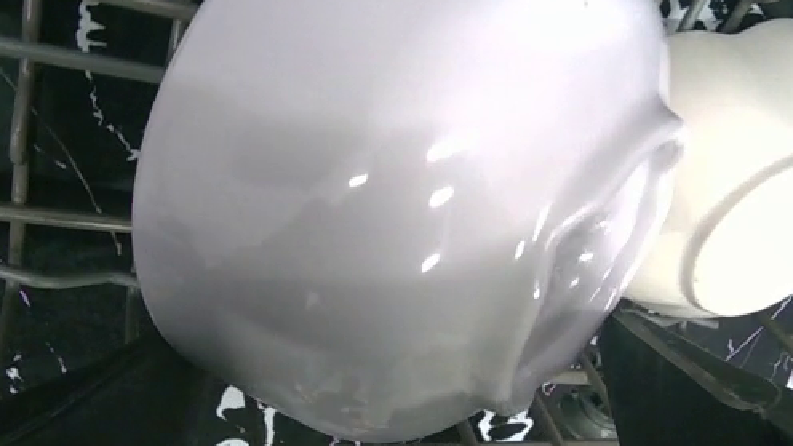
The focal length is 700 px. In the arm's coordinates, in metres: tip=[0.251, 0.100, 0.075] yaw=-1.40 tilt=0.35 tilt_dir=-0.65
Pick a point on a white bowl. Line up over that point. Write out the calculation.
White bowl: at (761, 216)
Spot straight below the gripper: (353, 181)
Gap right in the picture ≈ 0.095 m
Gap up in the picture ≈ 0.005 m (measured parallel to the ground, though from here the point appears below the landing spot)
Picture right, in the arm's axes = (cos(yaw), sin(yaw)) = (cos(-1.40), sin(-1.40)) = (0.170, -0.985)
Picture up, in the arm's axes = (-sin(yaw), cos(yaw)) = (0.985, 0.170)
Move = gap right × picture right + gap up × picture up = 0.095 × (0.170, -0.985) + 0.005 × (0.985, 0.170) = (0.021, -0.093) m
New position = tip + move = (0.251, 0.100) + (0.021, -0.093) = (0.272, 0.007) m
Length of the move = √(0.021² + (-0.093)²) = 0.095 m
Already lined up (within 0.02 m)? 0.095 ≥ 0.02, so no
